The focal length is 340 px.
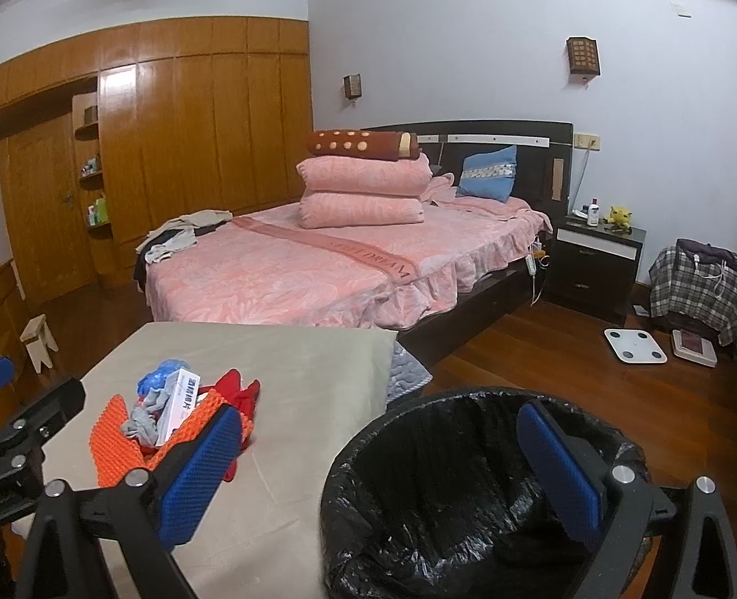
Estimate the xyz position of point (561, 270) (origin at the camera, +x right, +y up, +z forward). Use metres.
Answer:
(1.036, 0.164, 1.625)

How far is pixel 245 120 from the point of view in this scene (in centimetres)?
300.7

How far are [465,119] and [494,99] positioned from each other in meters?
0.29

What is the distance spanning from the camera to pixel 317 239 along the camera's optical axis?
1419 millimetres

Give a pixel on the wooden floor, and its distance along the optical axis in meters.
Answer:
[574, 372], 1.177 meters

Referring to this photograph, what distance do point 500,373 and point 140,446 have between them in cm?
122.4

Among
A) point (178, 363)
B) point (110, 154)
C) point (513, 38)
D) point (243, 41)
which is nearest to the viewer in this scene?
point (178, 363)

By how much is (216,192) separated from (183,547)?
3.41m

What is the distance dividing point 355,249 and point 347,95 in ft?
8.00

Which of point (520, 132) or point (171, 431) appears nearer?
point (171, 431)

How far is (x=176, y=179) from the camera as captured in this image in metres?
2.75

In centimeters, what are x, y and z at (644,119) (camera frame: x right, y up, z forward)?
(152.7, 102.9, 123.1)

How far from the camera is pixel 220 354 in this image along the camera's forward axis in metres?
0.58

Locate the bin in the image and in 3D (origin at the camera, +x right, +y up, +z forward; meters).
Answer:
(452, 528), at (0.109, -0.301, 0.367)

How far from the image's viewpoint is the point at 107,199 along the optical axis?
2.33 metres

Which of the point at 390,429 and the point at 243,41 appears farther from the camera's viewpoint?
the point at 243,41

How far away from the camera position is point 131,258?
266.1 centimetres

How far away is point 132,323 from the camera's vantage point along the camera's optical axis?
77.52 inches

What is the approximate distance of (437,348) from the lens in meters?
1.28
